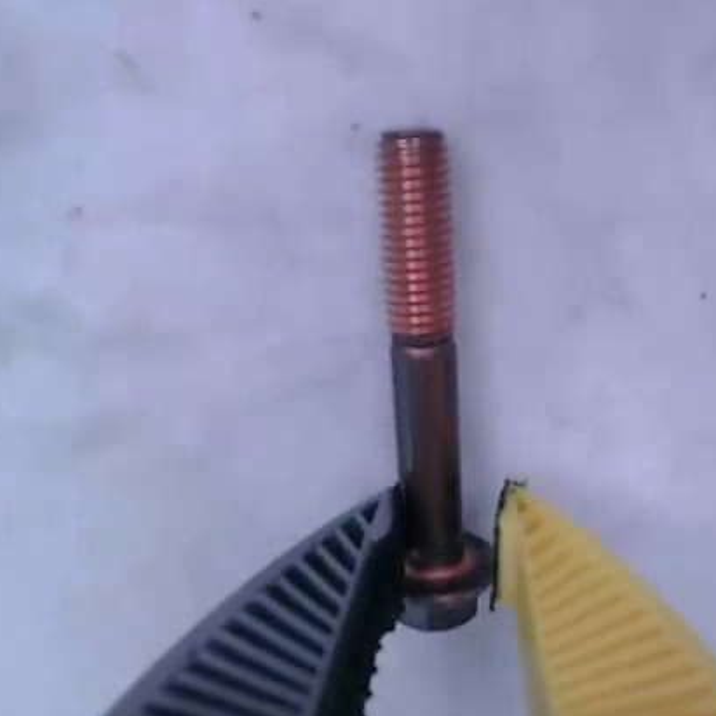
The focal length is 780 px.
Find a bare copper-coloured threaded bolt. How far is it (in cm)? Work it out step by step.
Pixel: (417, 236)
Edge pixels: (411, 130), (422, 341)
Span in pixels = sqrt((422 - 411)^2 + (341 - 130)^2) = 211 px
Real span: about 3.1 cm
Depth = focal length * real span / span in pixels = 780 * 3.1 / 211 = 11.5 cm
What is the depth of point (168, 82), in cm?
11.3
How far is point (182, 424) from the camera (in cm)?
13.0
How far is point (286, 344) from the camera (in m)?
0.127
